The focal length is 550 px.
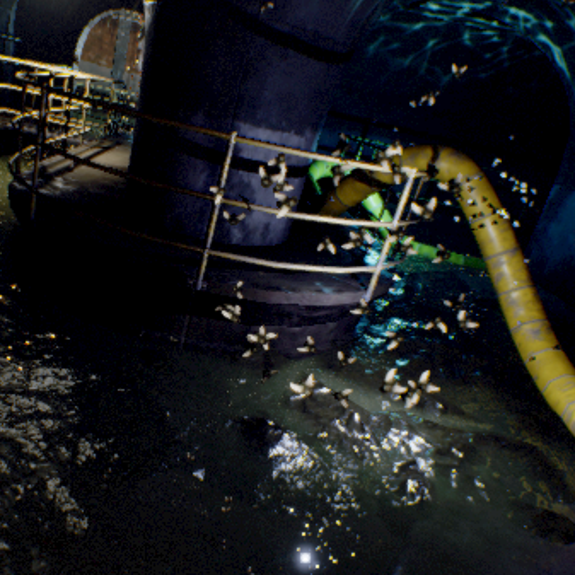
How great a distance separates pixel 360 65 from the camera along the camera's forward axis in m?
13.5

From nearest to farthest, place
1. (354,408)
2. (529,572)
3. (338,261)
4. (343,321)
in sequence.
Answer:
(529,572), (354,408), (343,321), (338,261)

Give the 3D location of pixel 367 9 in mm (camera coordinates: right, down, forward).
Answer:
(742, -2788, 5914)

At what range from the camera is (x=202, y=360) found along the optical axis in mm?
5114

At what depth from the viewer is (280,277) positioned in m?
5.48

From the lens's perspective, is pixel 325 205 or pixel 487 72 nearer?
pixel 325 205

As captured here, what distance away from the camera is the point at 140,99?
6.27m

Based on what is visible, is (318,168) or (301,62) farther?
(318,168)

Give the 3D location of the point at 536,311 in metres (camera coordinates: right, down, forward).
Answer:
(2.73, 0.30, 6.80)

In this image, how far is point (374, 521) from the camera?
13.0 ft

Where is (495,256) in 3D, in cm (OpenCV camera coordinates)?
(236, -33, 702)

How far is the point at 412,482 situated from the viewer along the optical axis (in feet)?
13.5

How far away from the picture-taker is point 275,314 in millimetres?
5250

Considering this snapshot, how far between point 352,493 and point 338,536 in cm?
40

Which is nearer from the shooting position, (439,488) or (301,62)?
(439,488)

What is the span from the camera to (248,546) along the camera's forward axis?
3.33 meters

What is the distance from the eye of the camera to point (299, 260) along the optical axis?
6.31 metres

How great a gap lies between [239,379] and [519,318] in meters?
3.55

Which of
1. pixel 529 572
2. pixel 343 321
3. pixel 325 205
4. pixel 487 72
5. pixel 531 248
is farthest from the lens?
pixel 487 72

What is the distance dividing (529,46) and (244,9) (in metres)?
9.52

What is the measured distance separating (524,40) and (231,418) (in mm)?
11508

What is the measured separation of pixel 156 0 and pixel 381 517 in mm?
5328

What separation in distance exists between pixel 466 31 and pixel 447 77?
1312mm
